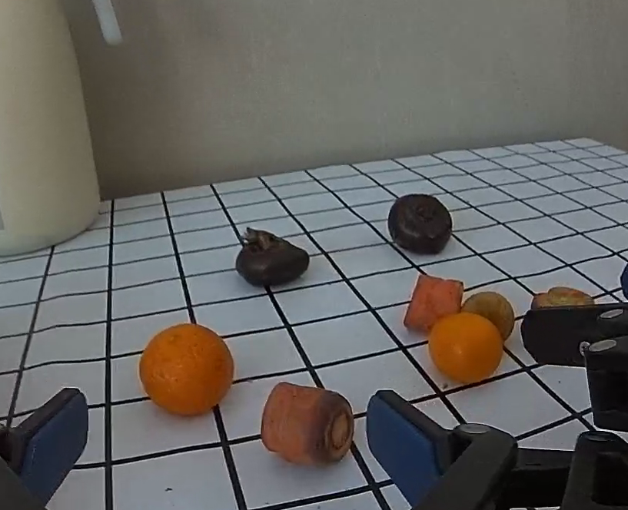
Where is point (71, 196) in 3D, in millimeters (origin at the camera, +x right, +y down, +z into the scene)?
(-189, -47, 423)

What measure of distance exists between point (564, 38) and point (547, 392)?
565 mm

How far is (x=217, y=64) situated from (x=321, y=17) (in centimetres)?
11.7

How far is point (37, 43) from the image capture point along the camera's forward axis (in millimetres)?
374

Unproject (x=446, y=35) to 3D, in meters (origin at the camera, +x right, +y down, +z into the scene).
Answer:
(0.153, -0.241, 0.598)

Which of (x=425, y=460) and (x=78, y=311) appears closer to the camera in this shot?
(x=425, y=460)

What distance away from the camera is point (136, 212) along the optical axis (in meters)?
0.483

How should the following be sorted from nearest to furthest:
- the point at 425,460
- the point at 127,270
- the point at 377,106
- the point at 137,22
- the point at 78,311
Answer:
the point at 425,460
the point at 78,311
the point at 127,270
the point at 137,22
the point at 377,106

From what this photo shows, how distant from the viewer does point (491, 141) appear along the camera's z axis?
0.660 m

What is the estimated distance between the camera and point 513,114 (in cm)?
65.6

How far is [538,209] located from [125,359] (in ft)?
1.124

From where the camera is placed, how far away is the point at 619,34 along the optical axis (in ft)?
2.189

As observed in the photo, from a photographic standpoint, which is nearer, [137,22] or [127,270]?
[127,270]

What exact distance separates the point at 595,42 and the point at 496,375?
0.599 meters

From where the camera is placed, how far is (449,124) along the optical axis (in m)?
0.636

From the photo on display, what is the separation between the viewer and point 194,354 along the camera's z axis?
22.8 centimetres

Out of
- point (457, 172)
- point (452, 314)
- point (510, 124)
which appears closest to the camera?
point (452, 314)

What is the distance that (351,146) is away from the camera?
61.0 centimetres

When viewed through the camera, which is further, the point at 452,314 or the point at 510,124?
the point at 510,124

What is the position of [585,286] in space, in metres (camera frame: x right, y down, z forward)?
(0.168, 0.018, 0.326)

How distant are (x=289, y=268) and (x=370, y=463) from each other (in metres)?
0.157

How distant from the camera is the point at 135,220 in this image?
46.5 centimetres

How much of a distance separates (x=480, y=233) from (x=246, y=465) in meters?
0.269
